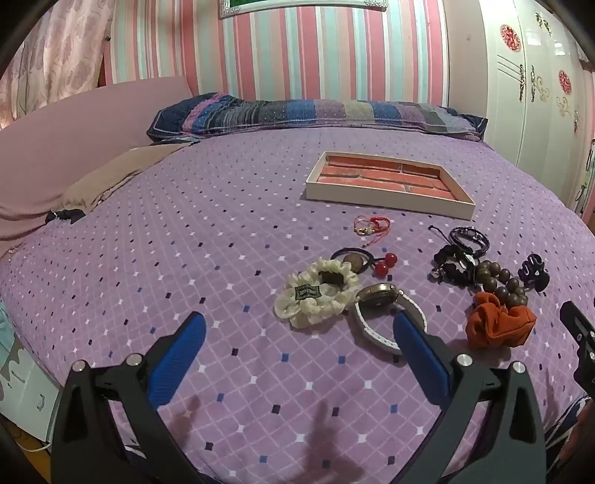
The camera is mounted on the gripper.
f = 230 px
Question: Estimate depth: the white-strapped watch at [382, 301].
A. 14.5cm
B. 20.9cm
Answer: B. 20.9cm

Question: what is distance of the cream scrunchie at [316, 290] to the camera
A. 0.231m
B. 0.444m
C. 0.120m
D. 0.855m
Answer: A. 0.231m

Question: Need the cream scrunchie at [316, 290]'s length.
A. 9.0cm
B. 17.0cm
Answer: A. 9.0cm

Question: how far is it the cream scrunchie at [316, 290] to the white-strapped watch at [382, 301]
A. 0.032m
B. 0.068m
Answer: B. 0.068m

